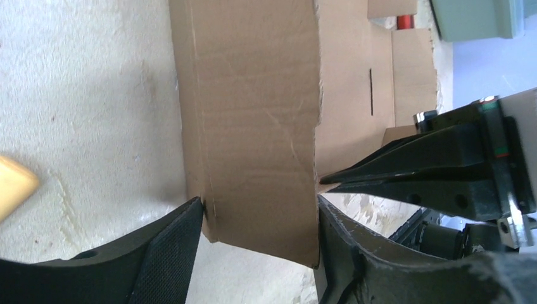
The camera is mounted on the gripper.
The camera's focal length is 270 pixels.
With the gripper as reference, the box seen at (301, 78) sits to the right.
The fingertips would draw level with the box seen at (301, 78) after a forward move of 1.4 centimetres.
